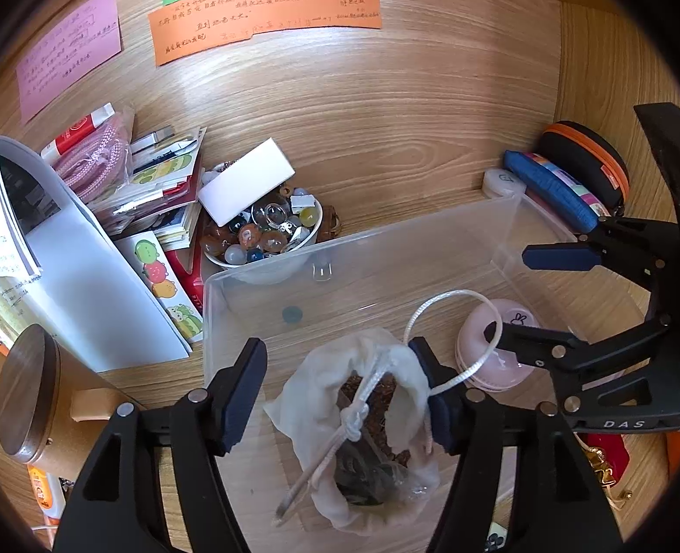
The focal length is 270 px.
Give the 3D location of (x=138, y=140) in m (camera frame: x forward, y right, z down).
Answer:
(0.140, -0.152, -0.102)

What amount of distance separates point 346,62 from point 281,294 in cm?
21.7

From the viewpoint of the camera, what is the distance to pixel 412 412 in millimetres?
82

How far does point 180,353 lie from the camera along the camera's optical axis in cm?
19.1

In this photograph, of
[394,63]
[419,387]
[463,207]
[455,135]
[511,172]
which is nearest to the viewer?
[419,387]

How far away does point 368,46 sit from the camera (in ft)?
0.601

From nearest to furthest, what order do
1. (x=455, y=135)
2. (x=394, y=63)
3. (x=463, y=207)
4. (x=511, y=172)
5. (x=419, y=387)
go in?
(x=419, y=387) → (x=463, y=207) → (x=394, y=63) → (x=455, y=135) → (x=511, y=172)

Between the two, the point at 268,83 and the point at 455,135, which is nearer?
the point at 268,83

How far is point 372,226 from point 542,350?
228 millimetres

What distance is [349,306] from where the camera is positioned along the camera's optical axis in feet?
0.699

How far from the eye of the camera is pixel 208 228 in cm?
19.7

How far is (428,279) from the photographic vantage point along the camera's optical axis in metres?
0.219

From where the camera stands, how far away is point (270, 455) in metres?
0.141

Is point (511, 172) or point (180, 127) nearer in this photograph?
point (180, 127)

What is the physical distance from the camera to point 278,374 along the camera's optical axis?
0.182m

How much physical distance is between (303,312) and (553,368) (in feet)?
0.556

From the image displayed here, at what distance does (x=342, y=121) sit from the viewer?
23.4 centimetres

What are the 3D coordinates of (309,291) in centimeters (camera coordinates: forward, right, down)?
(18.3, -2.1, 1.0)

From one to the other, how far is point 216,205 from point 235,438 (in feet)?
0.537

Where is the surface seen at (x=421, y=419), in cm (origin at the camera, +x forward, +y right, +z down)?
(8.0, 2.8, 4.9)

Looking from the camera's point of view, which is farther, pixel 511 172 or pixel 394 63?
pixel 511 172

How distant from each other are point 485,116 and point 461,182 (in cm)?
10.2

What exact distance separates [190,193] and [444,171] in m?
0.293
